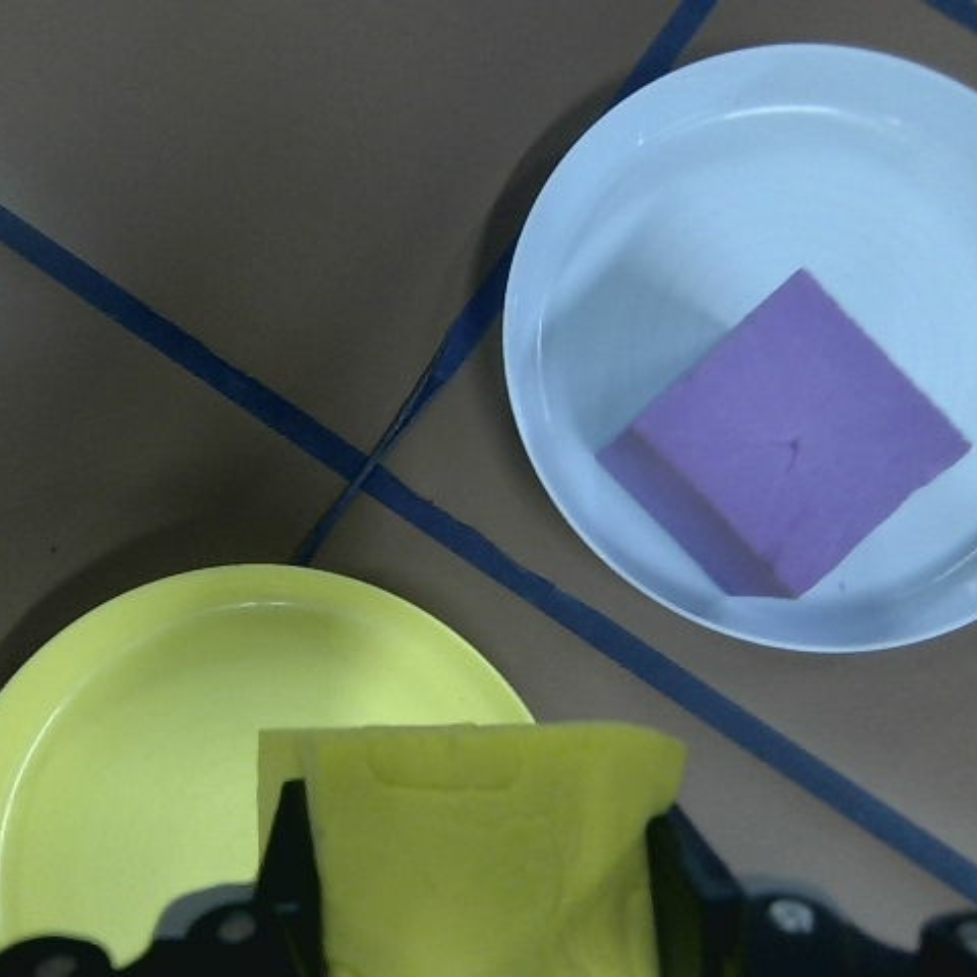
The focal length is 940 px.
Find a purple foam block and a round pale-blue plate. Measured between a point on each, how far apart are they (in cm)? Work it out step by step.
Purple foam block: pixel (786, 436), depth ≈ 22.8 cm
Round pale-blue plate: pixel (644, 224), depth ≈ 29.8 cm
Gap in the image plane ≈ 7.3 cm
Depth gap = 29.8 - 22.8 = 7.0 cm
Straight-line distance = √(gap in the image plane² + depth gap²) = √(7.3² + 7.0²) = 10.1 cm
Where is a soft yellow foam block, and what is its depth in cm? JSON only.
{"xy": [471, 843], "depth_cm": 14.2}
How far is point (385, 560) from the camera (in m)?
0.293
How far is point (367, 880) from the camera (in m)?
0.139
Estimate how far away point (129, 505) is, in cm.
29.8
